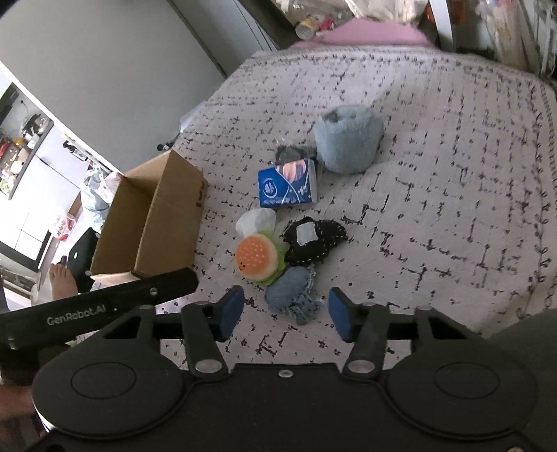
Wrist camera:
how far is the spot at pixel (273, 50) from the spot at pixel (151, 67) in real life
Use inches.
I'd say 27.5 in.
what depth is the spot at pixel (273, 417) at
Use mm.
Somewhere near 41 mm.
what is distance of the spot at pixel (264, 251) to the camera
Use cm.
I'd say 26.7 cm.
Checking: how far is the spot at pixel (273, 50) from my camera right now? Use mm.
Close to 1131 mm.
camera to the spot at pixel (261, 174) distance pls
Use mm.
Roughly 324 mm.
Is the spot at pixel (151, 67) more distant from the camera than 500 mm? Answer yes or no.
Yes.
